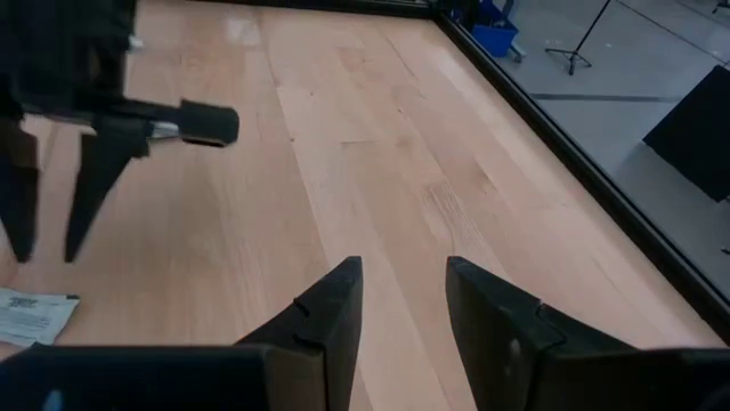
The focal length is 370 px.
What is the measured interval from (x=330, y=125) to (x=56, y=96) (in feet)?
0.765

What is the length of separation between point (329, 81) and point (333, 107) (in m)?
0.052

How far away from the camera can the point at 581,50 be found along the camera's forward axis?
3.086m

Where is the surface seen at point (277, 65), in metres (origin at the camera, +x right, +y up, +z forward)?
(-0.104, 0.165, 0.432)

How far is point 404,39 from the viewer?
553 millimetres

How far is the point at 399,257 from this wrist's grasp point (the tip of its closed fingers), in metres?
0.179

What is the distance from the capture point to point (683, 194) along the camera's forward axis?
198.1cm

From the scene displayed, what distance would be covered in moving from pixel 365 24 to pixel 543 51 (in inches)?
112.81

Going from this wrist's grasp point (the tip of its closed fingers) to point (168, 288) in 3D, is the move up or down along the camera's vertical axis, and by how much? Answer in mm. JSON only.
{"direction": "down", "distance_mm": 33}

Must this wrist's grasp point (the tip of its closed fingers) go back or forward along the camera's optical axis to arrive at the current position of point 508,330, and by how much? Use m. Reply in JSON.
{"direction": "back", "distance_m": 0.041}

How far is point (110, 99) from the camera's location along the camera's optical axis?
19.7cm

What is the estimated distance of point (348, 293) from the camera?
7.9 centimetres

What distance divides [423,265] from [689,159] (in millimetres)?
2547

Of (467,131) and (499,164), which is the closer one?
(499,164)

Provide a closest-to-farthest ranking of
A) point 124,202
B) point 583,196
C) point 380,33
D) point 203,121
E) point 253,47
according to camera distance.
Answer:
point 203,121 → point 124,202 → point 583,196 → point 253,47 → point 380,33

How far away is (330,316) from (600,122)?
274.1 cm

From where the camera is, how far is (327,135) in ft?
1.202

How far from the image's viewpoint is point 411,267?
0.926 feet

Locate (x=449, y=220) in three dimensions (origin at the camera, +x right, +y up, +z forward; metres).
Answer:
(0.073, -0.012, 0.324)

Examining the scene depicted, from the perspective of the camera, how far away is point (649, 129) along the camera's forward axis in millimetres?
2391

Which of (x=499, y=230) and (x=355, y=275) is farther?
(x=499, y=230)

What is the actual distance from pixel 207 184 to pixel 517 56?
9.343ft

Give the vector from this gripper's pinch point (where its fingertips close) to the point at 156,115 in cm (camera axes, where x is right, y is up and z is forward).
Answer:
(-12.9, 7.0, 9.7)

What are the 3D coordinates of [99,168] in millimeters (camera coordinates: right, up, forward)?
(-142, 20, 194)

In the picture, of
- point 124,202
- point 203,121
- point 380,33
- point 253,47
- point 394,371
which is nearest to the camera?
point 203,121

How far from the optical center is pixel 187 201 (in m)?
0.280

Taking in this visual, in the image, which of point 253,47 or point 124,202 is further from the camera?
point 253,47
